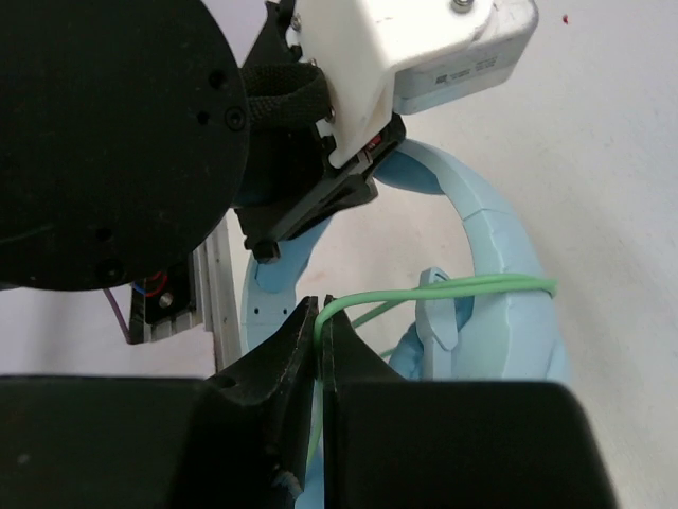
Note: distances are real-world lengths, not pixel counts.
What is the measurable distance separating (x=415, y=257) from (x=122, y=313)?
0.396 metres

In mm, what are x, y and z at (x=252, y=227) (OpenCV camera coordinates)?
(-42, -16, 201)

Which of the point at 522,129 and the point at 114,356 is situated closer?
the point at 522,129

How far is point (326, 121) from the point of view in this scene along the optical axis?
146 mm

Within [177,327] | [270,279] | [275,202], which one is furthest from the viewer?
[177,327]

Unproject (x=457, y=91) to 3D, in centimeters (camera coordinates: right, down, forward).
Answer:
(3.6, -5.2, 12.6)

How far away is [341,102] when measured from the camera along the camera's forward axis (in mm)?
133

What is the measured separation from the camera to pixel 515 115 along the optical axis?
1.577ft

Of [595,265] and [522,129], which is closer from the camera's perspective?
[595,265]

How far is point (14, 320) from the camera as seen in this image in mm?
627

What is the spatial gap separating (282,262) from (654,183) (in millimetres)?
367

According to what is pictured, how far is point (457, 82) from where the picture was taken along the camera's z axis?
121 mm

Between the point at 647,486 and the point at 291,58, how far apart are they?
1.183 feet

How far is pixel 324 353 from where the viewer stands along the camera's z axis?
0.094 m

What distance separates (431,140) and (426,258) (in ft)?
0.532

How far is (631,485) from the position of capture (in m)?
0.295

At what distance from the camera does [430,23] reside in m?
0.105
